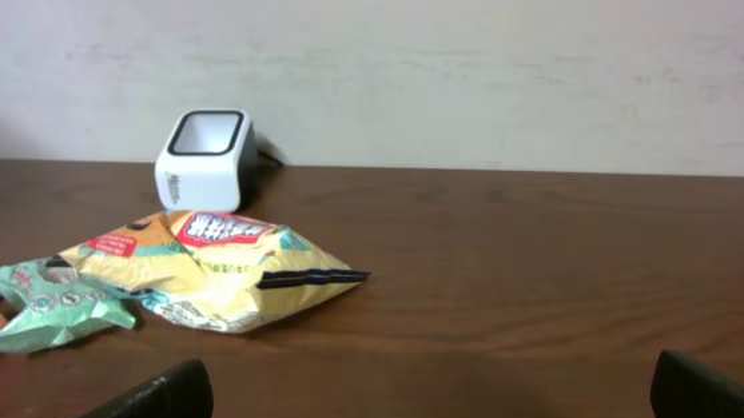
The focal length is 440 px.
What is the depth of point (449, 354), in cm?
32.2
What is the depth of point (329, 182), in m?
0.576
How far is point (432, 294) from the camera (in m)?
0.381
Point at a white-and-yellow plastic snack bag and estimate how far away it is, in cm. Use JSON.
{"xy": [221, 271], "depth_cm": 32.7}
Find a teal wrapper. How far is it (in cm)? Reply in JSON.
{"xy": [67, 309], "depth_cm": 31.1}
